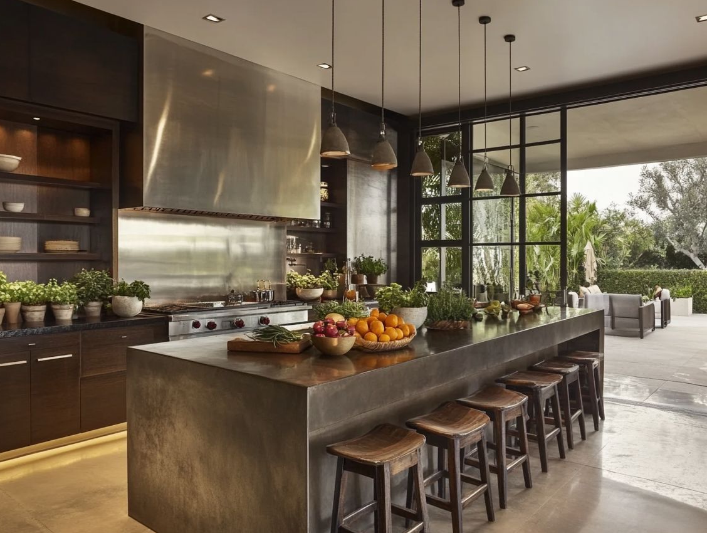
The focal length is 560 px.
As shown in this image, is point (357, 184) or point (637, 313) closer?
point (357, 184)

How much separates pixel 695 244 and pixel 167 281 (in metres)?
16.1

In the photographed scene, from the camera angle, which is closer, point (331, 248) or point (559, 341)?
point (559, 341)

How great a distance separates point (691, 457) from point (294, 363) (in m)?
3.04

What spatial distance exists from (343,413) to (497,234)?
4.80m

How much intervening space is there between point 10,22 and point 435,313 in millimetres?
3446

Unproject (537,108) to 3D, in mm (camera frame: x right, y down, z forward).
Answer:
(2049, -1763, 6170)

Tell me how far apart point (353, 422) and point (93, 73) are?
3423 millimetres

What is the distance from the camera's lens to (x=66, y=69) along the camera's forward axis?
13.5ft

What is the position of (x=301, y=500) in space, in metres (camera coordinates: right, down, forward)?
(-0.19, 0.86, 2.07)

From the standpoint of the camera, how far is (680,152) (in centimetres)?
963

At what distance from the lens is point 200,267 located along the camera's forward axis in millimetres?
5471

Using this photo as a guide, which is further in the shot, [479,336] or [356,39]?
[356,39]

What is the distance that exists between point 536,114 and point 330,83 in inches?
91.7

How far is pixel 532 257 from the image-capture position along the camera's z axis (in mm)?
6238

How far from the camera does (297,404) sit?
2026 mm

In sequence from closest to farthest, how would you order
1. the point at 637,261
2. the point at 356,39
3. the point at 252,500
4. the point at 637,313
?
the point at 252,500 → the point at 356,39 → the point at 637,313 → the point at 637,261

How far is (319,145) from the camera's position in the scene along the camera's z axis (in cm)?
621

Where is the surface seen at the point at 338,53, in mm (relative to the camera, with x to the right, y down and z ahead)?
(-133, -1934, 5053)

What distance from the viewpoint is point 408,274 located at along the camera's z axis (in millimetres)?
7293

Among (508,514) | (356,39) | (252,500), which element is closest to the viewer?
(252,500)

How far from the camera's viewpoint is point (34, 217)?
164 inches

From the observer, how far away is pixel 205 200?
5087 mm
